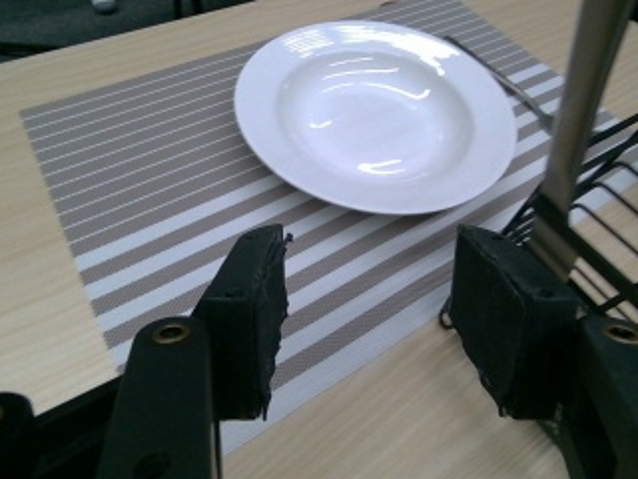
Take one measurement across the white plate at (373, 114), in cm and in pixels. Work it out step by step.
Actual span ≈ 20.8 cm
Edge pixels: (235, 89), (515, 145)
Span in the image = √((515 - 235)² + (145 - 89)²) = 286 px
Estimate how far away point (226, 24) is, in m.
0.420
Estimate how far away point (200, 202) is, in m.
0.300
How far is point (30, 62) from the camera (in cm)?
36.3
